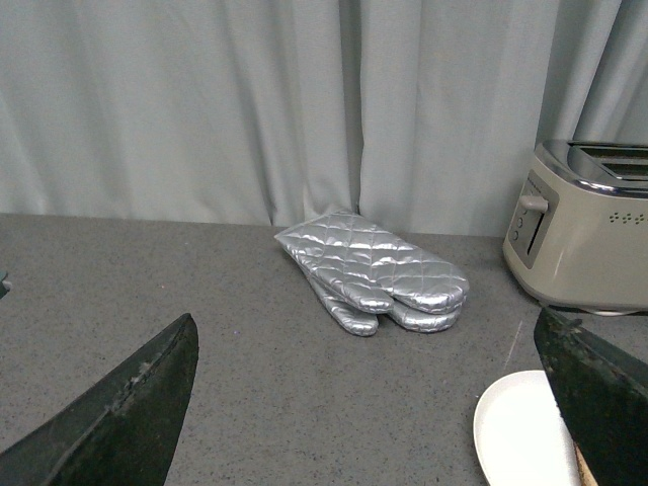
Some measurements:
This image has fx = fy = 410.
Estimate the distance that separates the surface at (31,44) and the plate at pixel (521,436). A rough figure will do. -> around 31 inches
Distance of the surface at (499,355) relative to the surface at (567,133)? A rough figure will do. -> around 14 inches
What distance separates the surface at (391,53) from the camera? A rough figure will do. -> around 21 inches
